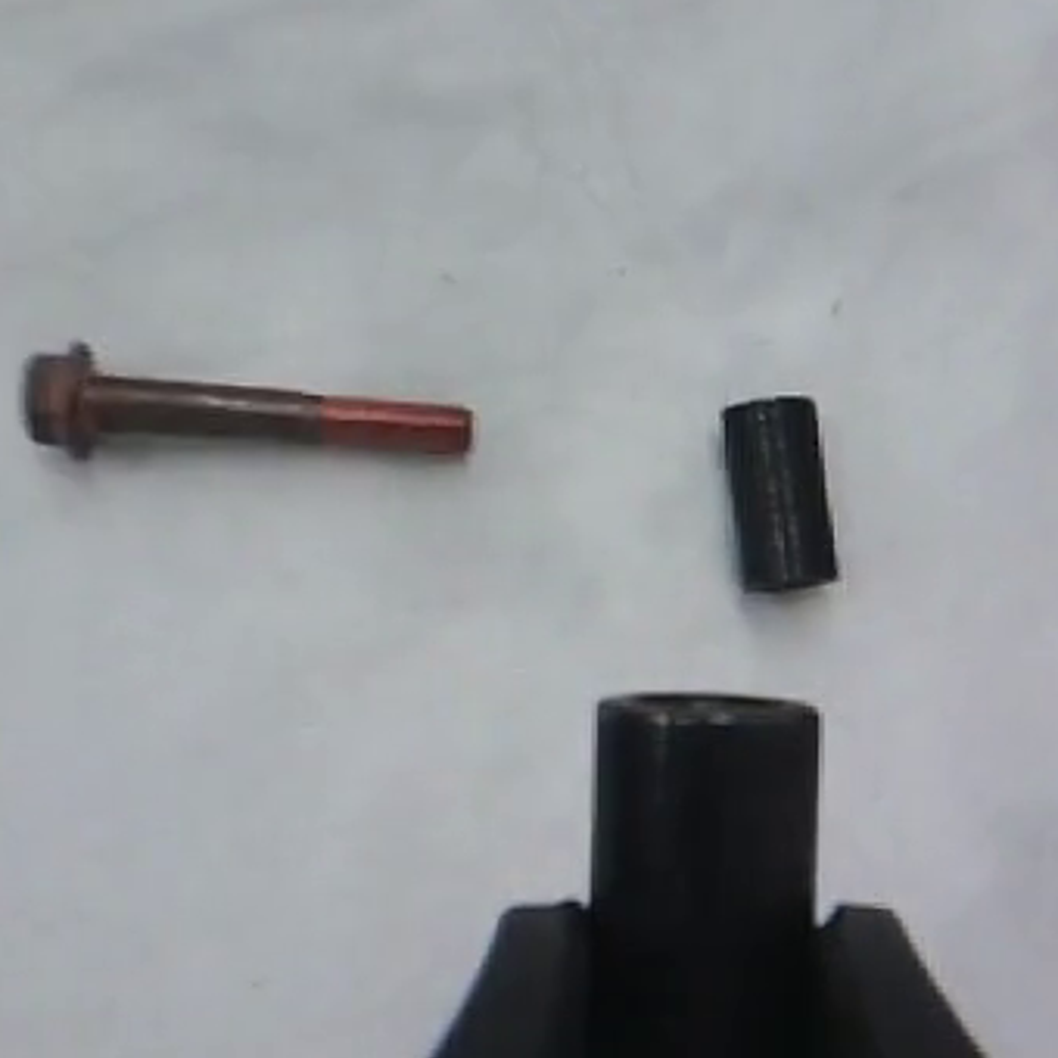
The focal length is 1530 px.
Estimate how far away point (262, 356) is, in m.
0.269
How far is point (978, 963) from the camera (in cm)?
27.5
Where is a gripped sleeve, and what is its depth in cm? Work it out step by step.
Position in the image: (704, 810)
Edge pixels: (588, 933), (812, 939)
Span in pixels = sqrt((812 - 588)^2 + (939 - 933)^2) = 224 px
Actual span: about 1.7 cm
Distance from the camera = focal length * actual span / span in pixels = 1530 * 1.7 / 224 = 11.6 cm
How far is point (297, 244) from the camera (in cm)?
27.1
